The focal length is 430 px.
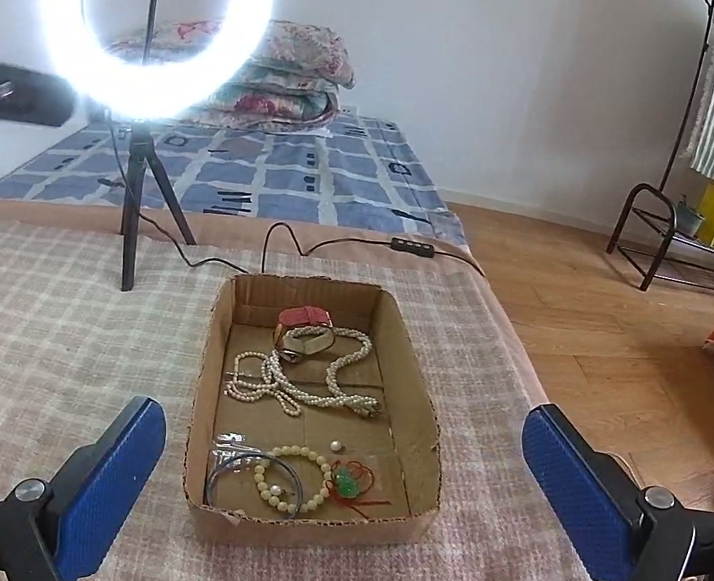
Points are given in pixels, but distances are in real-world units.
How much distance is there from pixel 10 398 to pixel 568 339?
1266 millimetres

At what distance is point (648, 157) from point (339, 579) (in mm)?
2292

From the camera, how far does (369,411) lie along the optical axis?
382 millimetres

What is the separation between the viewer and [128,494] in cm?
8.2

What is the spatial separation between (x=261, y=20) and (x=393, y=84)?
1349mm

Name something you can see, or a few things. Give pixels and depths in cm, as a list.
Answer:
- jewelry (296, 368): 41.4 cm
- box (213, 347): 36.1 cm

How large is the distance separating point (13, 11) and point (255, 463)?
1016 mm

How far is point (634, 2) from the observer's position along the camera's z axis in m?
1.32

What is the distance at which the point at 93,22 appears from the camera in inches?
36.01

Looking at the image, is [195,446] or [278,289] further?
[278,289]

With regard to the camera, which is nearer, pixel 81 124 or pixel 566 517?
pixel 566 517

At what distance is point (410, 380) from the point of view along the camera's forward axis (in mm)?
366

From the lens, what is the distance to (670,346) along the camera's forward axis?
1225 millimetres

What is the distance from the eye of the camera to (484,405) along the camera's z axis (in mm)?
416

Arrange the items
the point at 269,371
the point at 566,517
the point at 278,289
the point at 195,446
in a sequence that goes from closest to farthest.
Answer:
the point at 566,517, the point at 195,446, the point at 269,371, the point at 278,289

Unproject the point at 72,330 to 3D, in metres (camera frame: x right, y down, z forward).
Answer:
(-0.303, 0.046, 0.390)

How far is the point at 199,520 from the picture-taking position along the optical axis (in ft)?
0.76

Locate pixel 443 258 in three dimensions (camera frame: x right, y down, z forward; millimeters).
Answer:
(137, -50, 674)
